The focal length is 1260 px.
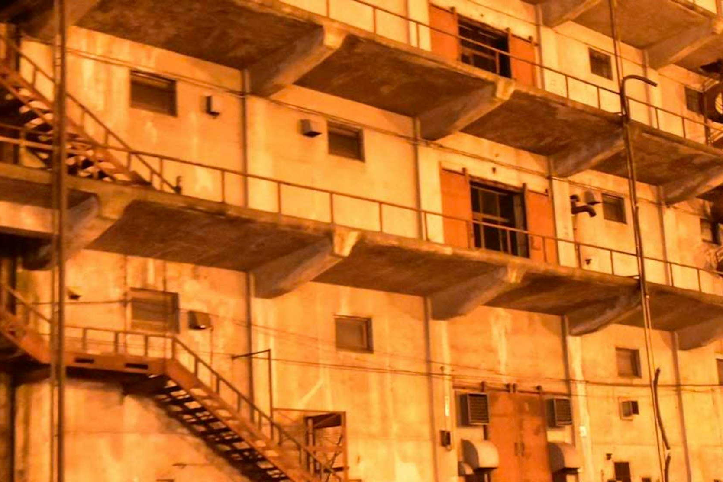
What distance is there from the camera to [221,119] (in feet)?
74.3

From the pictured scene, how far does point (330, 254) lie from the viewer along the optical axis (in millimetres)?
21267

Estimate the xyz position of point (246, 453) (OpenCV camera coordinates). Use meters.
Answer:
(-1.86, 3.44, 20.58)

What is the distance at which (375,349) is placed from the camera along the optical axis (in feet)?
79.6

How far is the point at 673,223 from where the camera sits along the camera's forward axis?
106 ft

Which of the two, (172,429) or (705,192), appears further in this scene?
(705,192)

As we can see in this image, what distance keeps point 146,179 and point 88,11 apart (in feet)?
9.55

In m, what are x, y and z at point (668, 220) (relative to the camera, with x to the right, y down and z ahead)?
(7.85, -0.54, 32.10)

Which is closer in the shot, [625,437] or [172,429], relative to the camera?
[172,429]

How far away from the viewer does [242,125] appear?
22.9 meters

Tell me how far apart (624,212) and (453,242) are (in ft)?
21.6

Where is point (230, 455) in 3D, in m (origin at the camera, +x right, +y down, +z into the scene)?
(-2.18, 3.58, 21.20)

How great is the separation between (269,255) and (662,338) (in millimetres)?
12936

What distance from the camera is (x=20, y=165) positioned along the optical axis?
18.4 metres

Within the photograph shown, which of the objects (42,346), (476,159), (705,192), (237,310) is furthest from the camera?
(705,192)

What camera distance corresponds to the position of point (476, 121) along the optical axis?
26.5m

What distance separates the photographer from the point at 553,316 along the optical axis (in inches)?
1113

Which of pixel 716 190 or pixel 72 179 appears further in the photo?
pixel 716 190

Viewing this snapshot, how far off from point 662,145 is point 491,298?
20.7ft

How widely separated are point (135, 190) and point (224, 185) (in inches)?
153

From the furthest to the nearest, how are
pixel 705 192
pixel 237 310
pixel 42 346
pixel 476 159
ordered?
pixel 705 192, pixel 476 159, pixel 237 310, pixel 42 346

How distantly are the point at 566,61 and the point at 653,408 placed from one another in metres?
8.52

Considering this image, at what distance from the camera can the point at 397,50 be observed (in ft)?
75.4
